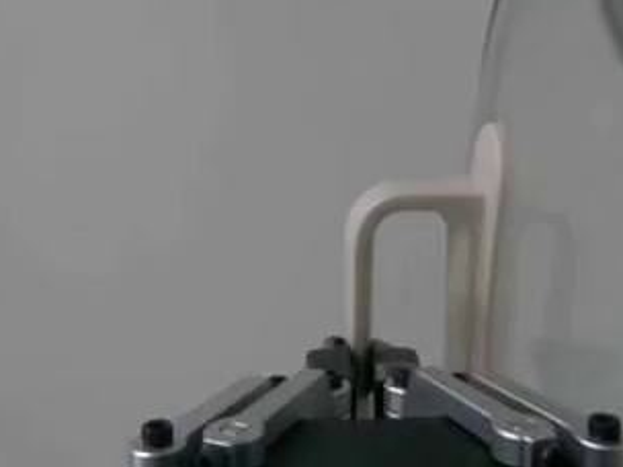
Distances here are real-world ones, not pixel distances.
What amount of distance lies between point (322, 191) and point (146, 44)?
0.197 meters

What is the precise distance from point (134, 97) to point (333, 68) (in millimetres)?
175

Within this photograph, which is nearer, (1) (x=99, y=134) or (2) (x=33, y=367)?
(1) (x=99, y=134)

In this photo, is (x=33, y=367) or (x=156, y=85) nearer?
(x=156, y=85)

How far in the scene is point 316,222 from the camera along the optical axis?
1.967 feet

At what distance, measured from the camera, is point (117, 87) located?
583mm

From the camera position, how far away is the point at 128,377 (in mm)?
659

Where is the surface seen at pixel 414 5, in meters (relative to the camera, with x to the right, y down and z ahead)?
(0.085, -0.187, 0.542)

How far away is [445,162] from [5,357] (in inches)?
18.11

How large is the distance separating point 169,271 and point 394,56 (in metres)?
0.280

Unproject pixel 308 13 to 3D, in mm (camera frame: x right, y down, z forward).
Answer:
(-3, -182, 549)

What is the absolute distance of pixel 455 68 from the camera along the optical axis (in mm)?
555

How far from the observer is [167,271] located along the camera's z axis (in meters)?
0.625

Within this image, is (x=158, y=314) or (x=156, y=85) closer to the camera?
(x=156, y=85)

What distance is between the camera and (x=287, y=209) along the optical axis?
599 mm

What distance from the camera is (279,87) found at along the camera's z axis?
56.8 cm

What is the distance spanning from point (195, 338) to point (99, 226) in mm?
137

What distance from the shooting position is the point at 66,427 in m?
0.678

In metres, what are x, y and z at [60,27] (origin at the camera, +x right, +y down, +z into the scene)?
(-0.217, -0.178, 0.576)

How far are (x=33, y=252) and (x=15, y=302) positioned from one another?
55 millimetres

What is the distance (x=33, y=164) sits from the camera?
2.003 ft
